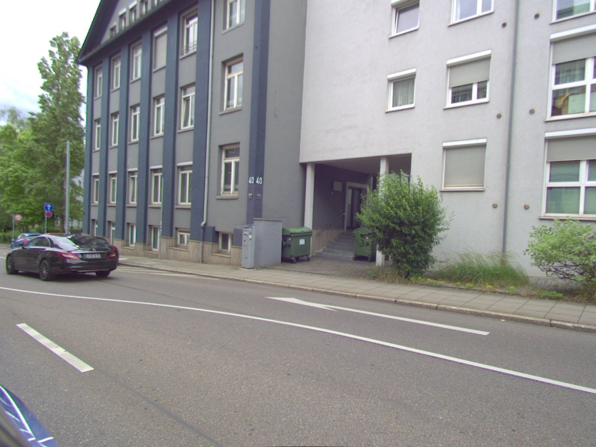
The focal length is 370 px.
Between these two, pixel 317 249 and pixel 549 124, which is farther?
pixel 317 249

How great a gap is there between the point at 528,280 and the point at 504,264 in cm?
70

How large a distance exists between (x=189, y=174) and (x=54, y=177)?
2551 cm

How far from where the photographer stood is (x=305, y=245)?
15.6 m

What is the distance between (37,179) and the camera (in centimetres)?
3803

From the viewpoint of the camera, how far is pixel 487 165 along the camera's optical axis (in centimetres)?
1144

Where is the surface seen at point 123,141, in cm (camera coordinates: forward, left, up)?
(2360, 1090, 500)

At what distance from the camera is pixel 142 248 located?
21.6 meters

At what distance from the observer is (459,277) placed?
10.1 meters

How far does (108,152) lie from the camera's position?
83.9 feet

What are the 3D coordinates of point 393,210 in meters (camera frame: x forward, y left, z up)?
(10.55, -2.75, 0.37)

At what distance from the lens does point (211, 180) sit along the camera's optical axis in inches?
684

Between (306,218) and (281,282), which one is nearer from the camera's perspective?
(281,282)

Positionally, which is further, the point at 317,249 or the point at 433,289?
the point at 317,249

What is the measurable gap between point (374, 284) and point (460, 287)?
224 centimetres

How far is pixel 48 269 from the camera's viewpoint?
1141cm

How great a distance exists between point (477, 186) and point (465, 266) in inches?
124

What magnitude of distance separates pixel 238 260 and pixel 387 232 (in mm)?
7098

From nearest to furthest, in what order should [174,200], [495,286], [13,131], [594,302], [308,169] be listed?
[594,302] → [495,286] → [308,169] → [174,200] → [13,131]

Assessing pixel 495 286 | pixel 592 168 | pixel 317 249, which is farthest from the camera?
pixel 317 249

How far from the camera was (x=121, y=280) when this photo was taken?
12077 millimetres

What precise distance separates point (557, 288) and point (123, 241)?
22.7 metres

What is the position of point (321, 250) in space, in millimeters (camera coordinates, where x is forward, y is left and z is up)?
(18253, -1156, -1285)
